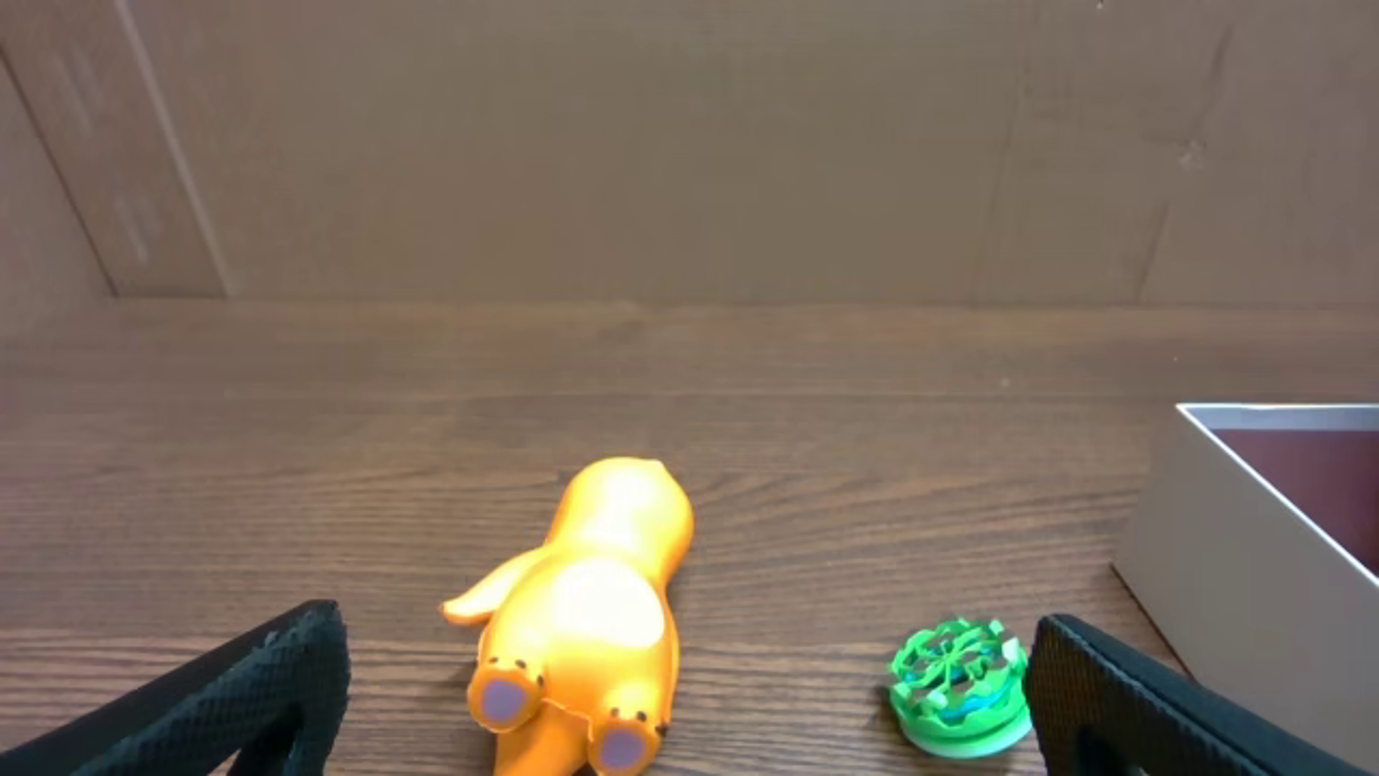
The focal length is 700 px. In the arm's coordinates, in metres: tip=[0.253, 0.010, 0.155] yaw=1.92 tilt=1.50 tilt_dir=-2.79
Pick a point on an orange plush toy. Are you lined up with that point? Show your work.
Orange plush toy: at (572, 688)
Going straight down, the gripper lands: below the image
Gap right in the image: about -0.035 m
Gap up in the image: about 0.070 m
Image right, in the arm's axes = (cos(yaw), sin(yaw)) = (cos(1.92), sin(1.92)) = (-0.342, 0.940)
Image up, in the arm's axes = (-sin(yaw), cos(yaw)) = (-0.940, -0.342)
Move = gap right * image right + gap up * image up = -0.035 * (-0.342, 0.940) + 0.070 * (-0.940, -0.342) = (-0.054, -0.057) m
Target = tip + move = (0.253, 0.010) + (-0.054, -0.057) = (0.199, -0.047) m
Length of the move = sqrt((-0.054)^2 + (-0.057)^2) = 0.079 m
Lined up (within 0.02 m)? 0.079 >= 0.02, so no
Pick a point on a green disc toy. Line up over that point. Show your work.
Green disc toy: at (959, 664)
Going straight down, the gripper lands: below the image
Gap right in the image: about 0.097 m
Gap up in the image: about 0.100 m
Image right, in the arm's axes = (cos(yaw), sin(yaw)) = (cos(1.92), sin(1.92)) = (-0.342, 0.940)
Image up, in the arm's axes = (-sin(yaw), cos(yaw)) = (-0.940, -0.342)
Move = gap right * image right + gap up * image up = 0.097 * (-0.342, 0.940) + 0.100 * (-0.940, -0.342) = (-0.127, 0.057) m
Target = tip + move = (0.253, 0.010) + (-0.127, 0.057) = (0.126, 0.067) m
Length of the move = sqrt((-0.127)^2 + 0.057^2) = 0.139 m
Lined up already (within 0.02 m)? 0.139 >= 0.02, so no
